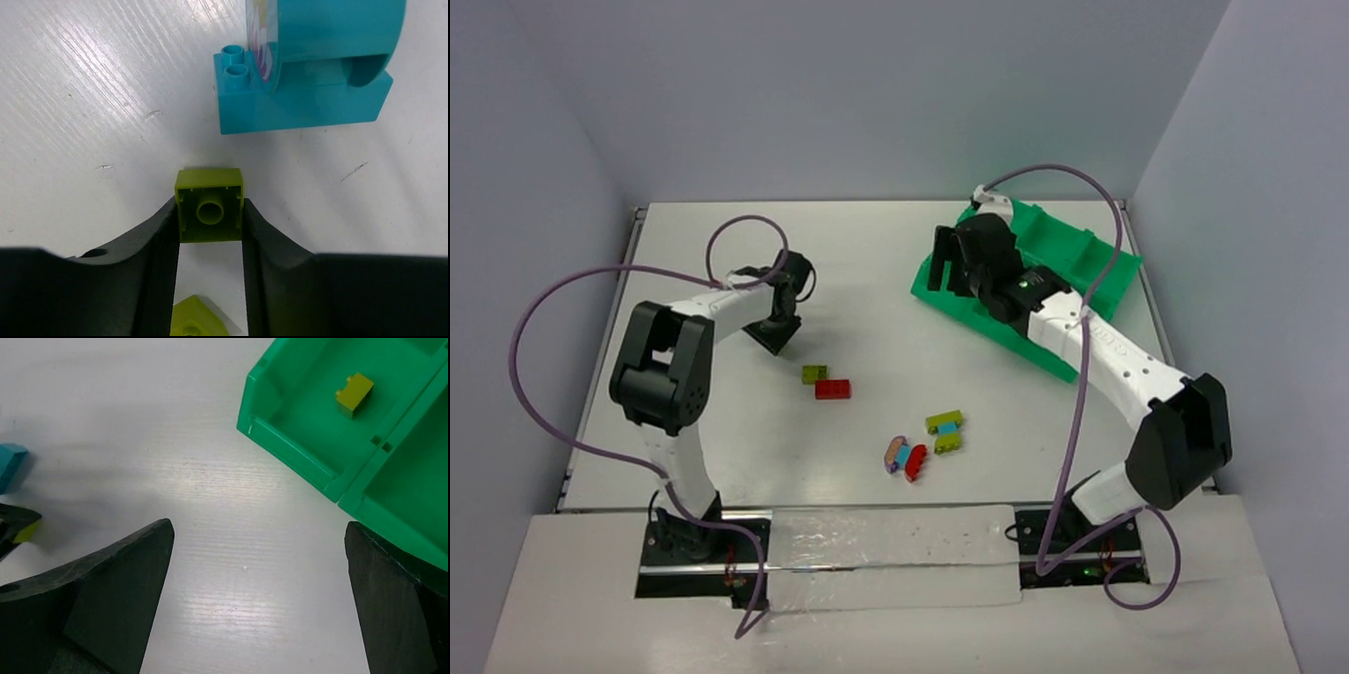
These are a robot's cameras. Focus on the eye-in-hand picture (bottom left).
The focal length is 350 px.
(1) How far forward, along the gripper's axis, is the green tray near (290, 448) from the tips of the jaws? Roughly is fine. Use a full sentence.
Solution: The along-axis distance from the fingertips to the green tray near (290, 448) works out to 6 inches.
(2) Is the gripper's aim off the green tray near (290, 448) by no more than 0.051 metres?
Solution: No.
